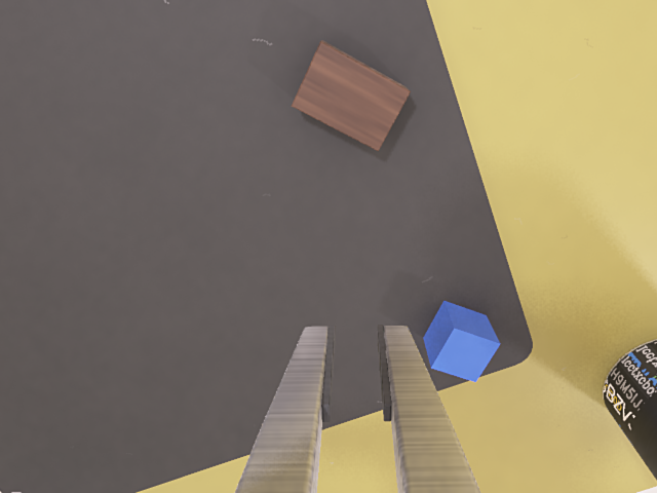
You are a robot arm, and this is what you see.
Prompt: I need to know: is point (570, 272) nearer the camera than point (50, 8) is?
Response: No.

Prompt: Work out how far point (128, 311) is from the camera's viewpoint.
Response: 26 centimeters.

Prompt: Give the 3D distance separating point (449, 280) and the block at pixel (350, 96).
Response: 11 centimeters.

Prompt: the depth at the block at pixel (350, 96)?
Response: 19 centimeters.

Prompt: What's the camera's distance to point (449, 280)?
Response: 25 centimeters.

